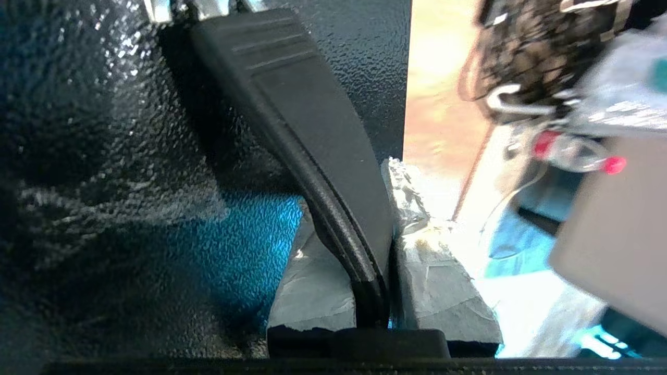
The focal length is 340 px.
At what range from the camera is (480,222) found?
0.829 m

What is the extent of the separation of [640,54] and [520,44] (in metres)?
0.194

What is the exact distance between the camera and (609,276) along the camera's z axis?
679 millimetres

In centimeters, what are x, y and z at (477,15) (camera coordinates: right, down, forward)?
(26.1, -32.0, 61.4)

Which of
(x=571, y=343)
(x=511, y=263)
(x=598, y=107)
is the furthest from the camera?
(x=571, y=343)

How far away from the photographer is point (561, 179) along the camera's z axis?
93.4 cm

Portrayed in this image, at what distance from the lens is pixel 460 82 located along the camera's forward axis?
66.4cm

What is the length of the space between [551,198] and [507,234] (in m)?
0.176

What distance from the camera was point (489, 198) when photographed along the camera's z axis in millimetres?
805

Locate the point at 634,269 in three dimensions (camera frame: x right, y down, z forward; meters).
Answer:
(0.583, 0.157, 0.650)

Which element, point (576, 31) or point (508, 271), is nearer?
point (576, 31)

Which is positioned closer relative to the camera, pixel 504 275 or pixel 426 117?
pixel 426 117

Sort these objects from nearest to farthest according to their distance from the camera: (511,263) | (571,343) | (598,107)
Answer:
(598,107)
(511,263)
(571,343)

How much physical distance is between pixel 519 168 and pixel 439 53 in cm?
38.2

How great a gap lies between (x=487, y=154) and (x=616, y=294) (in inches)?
14.67

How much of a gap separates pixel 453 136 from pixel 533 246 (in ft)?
1.864

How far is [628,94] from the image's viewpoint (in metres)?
0.550

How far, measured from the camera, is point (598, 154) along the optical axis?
646mm

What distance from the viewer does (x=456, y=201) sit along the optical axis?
2.577 ft

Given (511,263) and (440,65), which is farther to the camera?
(511,263)

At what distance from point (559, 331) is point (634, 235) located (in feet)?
3.837

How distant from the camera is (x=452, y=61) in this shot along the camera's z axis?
0.632 metres

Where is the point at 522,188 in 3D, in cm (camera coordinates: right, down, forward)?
(47.5, -0.2, 85.1)
